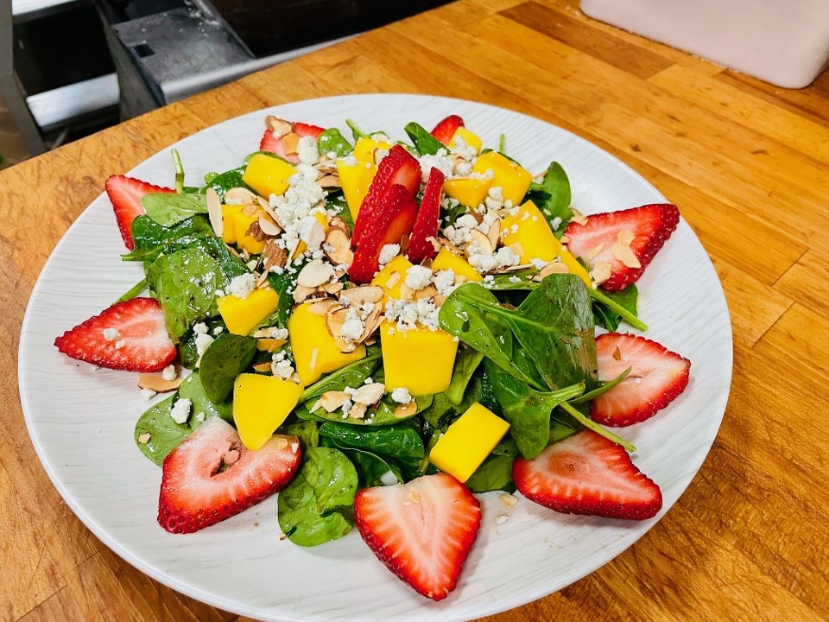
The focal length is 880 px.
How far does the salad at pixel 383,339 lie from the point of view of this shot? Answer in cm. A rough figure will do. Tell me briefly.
It's roughly 28 centimetres from the lens.
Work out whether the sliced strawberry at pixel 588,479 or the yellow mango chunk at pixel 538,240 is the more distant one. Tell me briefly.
The yellow mango chunk is further away.
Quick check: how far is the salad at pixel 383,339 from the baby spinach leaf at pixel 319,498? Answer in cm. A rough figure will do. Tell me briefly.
Close to 5 centimetres.
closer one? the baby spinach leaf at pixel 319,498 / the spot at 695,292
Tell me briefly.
It's the baby spinach leaf at pixel 319,498.
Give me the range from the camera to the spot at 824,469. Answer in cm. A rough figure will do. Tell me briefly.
31 centimetres from the camera.
